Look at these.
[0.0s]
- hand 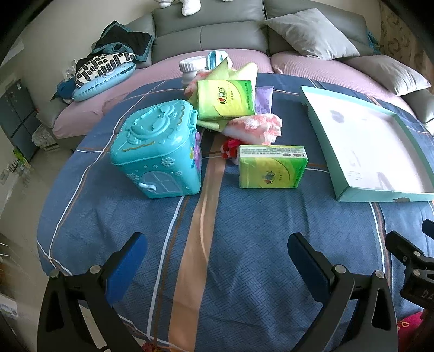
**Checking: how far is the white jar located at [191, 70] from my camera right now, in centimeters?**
Roughly 23.2 cm.

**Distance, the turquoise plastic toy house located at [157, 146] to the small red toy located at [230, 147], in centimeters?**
About 9.0 cm apart.

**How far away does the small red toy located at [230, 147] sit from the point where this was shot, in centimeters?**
18.4 cm.

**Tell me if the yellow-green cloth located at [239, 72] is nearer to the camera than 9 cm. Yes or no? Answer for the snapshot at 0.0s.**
no

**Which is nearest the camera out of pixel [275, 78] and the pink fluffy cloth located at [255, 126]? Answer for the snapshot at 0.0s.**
The pink fluffy cloth located at [255, 126] sits closer.

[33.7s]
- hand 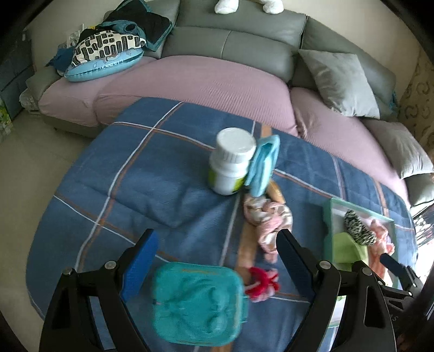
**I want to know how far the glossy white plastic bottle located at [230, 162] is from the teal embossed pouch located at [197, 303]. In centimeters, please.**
That's roughly 15.9 cm.

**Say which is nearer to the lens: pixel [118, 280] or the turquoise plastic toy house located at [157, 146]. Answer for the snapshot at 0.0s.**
Closer: pixel [118, 280]

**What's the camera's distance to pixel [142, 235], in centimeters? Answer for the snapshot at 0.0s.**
Pixel [142, 235] sits about 9.9 cm away.

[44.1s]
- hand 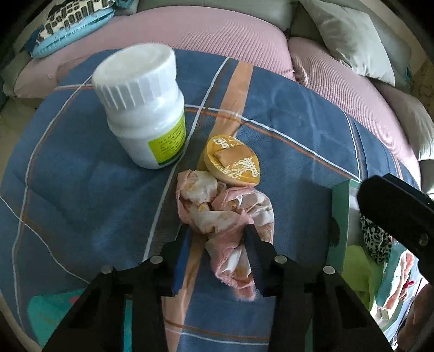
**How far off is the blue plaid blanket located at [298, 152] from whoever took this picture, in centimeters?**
Its depth is about 16.6 cm.

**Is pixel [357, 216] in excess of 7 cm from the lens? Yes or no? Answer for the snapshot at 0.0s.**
yes

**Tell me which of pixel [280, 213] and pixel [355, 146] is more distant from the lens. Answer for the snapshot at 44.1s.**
The farther one is pixel [355, 146].

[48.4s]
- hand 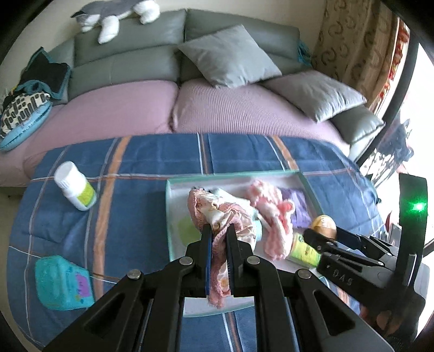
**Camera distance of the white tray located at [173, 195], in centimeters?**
Roughly 30.7 cm from the viewpoint.

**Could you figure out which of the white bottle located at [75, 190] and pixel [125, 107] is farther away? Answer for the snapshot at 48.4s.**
Pixel [125, 107] is further away.

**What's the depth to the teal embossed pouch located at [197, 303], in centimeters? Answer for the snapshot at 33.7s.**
Looks like 11.2 cm.

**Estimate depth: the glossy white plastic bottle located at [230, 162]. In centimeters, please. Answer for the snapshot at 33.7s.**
That's 20.3 cm.

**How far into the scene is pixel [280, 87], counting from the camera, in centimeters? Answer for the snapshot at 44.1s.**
Around 20.1 cm.

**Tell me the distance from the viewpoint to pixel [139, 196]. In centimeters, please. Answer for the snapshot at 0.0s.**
Roughly 19.0 cm from the viewpoint.

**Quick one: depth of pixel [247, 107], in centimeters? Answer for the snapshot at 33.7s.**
Pixel [247, 107] sits about 43.5 cm away.

